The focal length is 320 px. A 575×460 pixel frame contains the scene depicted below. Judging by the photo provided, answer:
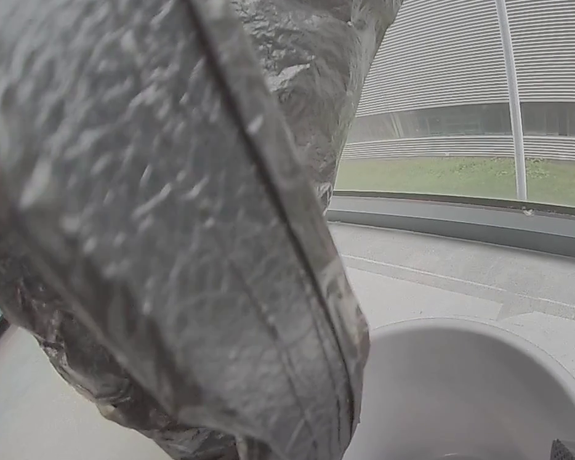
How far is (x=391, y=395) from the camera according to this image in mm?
252

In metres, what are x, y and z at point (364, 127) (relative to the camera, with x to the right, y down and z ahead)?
(0.169, -0.244, 0.733)

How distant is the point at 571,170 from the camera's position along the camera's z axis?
1.345 ft

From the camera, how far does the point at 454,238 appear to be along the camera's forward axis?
619 mm

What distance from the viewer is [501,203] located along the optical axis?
1.849 ft

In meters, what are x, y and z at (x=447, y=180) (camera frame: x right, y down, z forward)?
(0.337, -0.119, 0.632)

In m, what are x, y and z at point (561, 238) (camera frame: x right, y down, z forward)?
(0.475, -0.004, 0.424)

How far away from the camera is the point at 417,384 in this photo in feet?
0.784

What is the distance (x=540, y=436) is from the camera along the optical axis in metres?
0.139

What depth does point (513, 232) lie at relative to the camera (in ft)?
1.643

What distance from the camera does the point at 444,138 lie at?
1.921 ft

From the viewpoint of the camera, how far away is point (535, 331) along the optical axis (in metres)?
0.356
